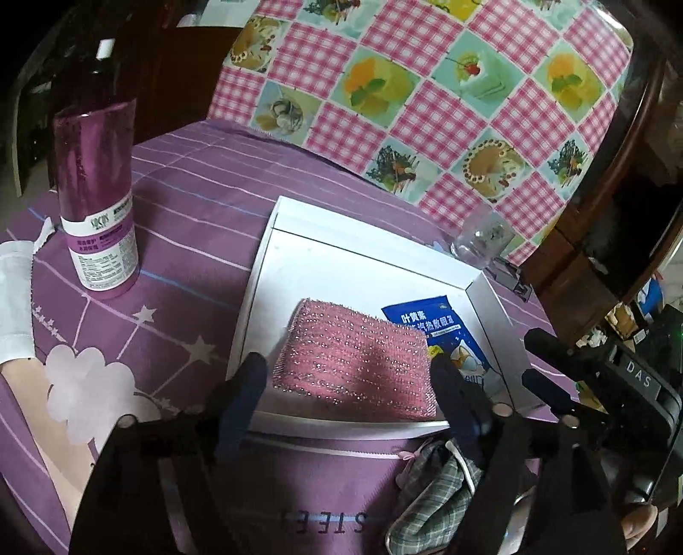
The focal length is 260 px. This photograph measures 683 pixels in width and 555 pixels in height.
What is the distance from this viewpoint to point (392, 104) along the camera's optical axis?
0.35 meters

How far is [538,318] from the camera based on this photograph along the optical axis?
1.328 ft

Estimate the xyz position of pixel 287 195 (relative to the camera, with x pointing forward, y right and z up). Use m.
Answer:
(0.323, -0.078, 0.120)

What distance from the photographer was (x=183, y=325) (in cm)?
14.9

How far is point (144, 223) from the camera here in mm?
189

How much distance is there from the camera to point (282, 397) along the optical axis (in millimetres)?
144

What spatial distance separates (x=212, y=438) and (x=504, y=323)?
0.974 ft

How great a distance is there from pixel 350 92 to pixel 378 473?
0.49m

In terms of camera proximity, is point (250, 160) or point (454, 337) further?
point (250, 160)

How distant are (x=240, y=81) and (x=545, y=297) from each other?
877mm

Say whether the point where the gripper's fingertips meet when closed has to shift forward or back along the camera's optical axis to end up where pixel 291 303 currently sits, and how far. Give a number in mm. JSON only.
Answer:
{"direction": "forward", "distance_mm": 69}

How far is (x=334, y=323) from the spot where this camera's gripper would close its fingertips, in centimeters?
4.4

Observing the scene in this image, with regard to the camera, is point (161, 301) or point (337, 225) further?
point (337, 225)

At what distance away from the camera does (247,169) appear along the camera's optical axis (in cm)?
33.4

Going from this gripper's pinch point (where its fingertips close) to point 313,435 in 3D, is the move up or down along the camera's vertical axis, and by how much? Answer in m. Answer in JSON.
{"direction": "down", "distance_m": 0.047}

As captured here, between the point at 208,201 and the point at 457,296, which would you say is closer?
the point at 208,201

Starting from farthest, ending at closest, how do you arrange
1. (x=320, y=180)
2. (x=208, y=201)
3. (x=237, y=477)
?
(x=320, y=180) → (x=208, y=201) → (x=237, y=477)

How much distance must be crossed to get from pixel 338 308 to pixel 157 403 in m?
0.14

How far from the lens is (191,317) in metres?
0.16

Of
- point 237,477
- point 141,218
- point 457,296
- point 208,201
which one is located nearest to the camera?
point 237,477

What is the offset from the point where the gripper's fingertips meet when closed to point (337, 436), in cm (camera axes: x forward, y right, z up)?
(0.0, -0.5, -5.0)

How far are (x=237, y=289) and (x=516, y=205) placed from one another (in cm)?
50.3

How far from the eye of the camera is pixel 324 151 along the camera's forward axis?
0.45m

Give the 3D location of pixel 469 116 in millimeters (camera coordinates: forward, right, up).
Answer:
(326, 198, 277)

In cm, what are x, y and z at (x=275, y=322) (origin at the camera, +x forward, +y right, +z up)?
(18.2, -5.1, -2.6)

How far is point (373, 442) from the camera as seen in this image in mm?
147

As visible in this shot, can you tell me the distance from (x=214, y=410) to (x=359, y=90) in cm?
46.3
